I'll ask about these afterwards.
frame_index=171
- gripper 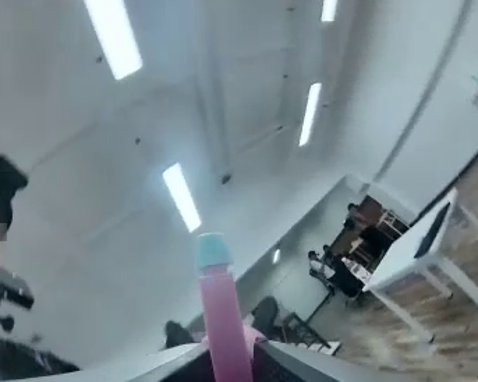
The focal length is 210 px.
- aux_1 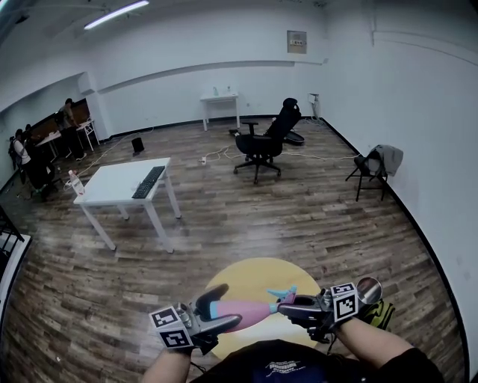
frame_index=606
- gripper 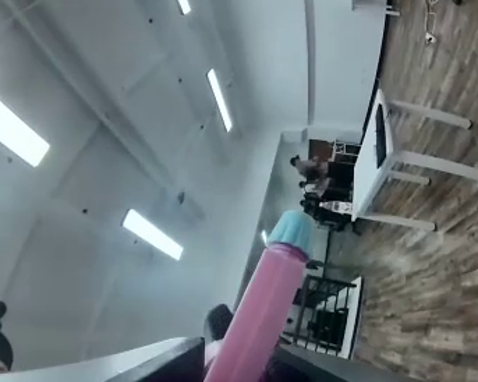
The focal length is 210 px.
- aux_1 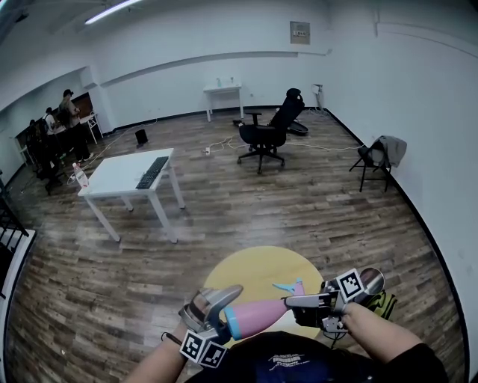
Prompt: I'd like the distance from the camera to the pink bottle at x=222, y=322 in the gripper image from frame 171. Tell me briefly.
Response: About 0.08 m from the camera.

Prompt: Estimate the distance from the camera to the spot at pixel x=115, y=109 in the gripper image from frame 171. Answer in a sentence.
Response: It's about 2.37 m away.

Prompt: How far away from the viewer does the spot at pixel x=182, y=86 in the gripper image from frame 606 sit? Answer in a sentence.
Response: It's roughly 3.97 m from the lens.

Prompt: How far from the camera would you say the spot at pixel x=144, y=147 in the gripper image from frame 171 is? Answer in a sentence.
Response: The depth is 2.91 m.

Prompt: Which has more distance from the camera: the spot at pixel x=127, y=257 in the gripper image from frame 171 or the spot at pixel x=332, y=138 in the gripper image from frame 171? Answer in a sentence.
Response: The spot at pixel x=332, y=138 in the gripper image from frame 171 lies farther out.

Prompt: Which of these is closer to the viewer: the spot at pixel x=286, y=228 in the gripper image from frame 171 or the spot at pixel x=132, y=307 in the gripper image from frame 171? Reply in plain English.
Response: Closer: the spot at pixel x=132, y=307 in the gripper image from frame 171

